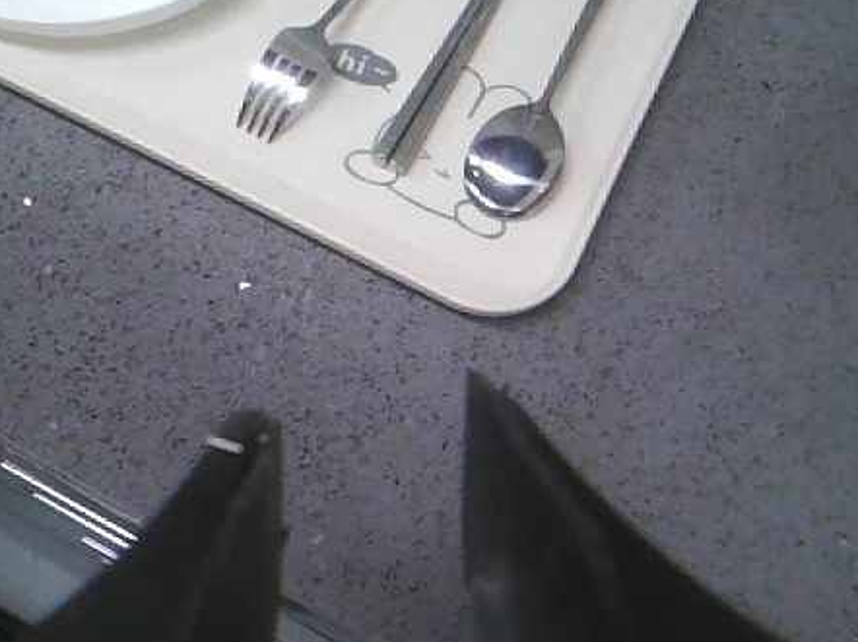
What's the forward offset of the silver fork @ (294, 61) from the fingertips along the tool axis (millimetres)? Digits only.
277
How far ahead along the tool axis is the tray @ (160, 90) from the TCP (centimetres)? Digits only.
27.6
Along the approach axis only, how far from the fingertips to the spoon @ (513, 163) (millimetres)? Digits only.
255
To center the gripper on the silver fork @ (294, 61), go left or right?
left
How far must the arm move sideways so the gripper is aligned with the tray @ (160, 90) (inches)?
left 3.3
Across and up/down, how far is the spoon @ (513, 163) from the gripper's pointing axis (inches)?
right 2.2 and down 1.6
